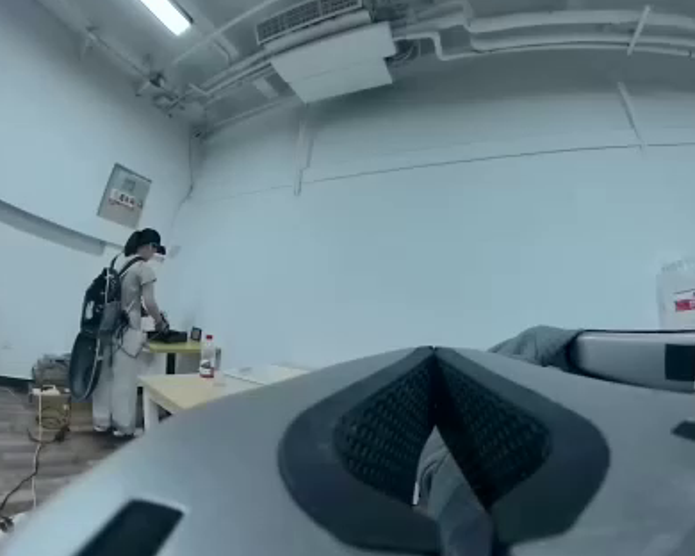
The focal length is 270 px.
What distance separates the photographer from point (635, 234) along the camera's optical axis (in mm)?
975

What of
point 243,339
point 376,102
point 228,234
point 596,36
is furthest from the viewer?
point 228,234

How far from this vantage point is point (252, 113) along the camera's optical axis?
2740mm

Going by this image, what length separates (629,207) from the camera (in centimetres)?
99.1

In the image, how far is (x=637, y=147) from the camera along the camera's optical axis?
93.9 cm

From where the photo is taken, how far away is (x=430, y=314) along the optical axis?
159.6 cm

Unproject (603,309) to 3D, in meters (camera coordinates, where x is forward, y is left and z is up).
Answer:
(1.075, -1.364, -0.259)

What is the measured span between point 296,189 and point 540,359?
2350 millimetres

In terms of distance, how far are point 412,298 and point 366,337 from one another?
15.78 inches

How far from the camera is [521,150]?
1.380 meters

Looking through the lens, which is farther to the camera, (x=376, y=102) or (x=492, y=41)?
(x=376, y=102)

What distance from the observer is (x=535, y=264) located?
1298 millimetres

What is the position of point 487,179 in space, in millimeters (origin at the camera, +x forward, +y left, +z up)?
(1489, -888, 628)

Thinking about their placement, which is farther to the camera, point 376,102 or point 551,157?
point 376,102

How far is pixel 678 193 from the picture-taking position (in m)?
0.795

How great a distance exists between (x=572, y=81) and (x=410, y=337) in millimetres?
2259

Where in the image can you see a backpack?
(98, 303)

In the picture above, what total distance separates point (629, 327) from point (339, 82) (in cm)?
269.1
